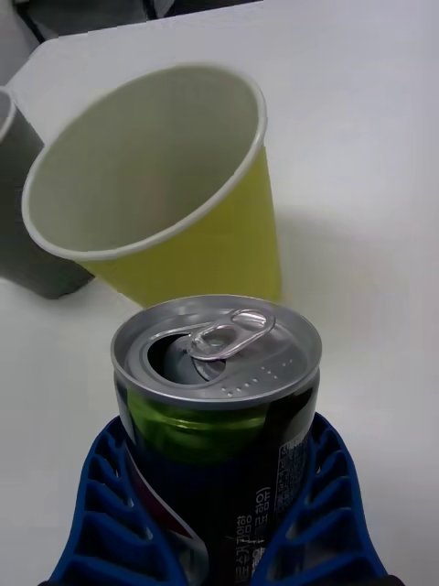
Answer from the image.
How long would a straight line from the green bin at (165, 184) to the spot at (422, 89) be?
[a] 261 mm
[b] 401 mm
b

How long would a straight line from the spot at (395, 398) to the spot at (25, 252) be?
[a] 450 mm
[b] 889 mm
a

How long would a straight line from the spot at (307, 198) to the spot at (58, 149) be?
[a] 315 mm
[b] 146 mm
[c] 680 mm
a

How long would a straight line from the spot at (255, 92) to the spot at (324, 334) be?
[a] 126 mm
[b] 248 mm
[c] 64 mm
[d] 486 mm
b

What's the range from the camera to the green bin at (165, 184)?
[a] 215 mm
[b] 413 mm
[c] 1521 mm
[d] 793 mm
b

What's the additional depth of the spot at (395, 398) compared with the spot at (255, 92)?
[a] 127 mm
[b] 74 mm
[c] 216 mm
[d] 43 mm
b

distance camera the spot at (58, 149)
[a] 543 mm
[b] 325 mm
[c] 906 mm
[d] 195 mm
b

